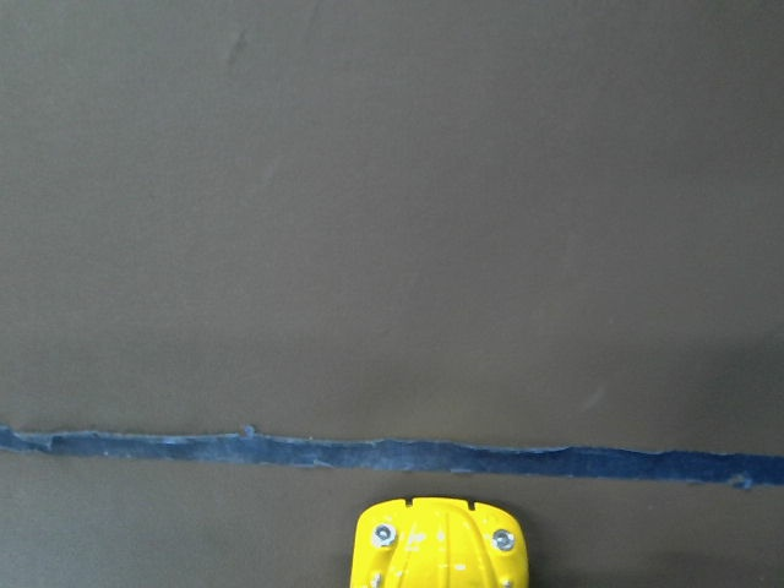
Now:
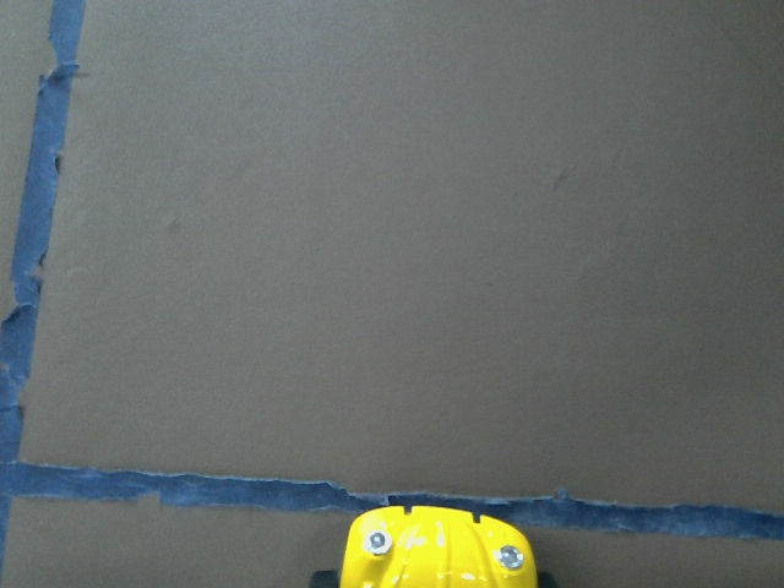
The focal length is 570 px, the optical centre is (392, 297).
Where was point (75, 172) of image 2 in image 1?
out of view
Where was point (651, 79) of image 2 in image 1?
out of view
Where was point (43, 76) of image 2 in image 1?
out of view
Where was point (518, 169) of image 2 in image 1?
[179, 35]
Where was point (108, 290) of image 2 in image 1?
out of view
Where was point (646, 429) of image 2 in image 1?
[348, 362]
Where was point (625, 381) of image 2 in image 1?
[325, 309]
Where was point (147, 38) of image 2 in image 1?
out of view
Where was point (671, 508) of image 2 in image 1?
[376, 443]
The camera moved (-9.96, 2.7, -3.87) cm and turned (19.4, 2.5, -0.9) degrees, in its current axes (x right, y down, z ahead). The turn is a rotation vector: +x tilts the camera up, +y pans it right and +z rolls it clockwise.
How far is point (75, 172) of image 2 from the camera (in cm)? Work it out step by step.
In image 1: out of view, so can't triangulate
Depth by eye ≈ 17.9 cm
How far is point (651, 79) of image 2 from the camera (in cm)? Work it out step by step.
In image 1: out of view, so can't triangulate
Depth by eye ≈ 19.7 cm
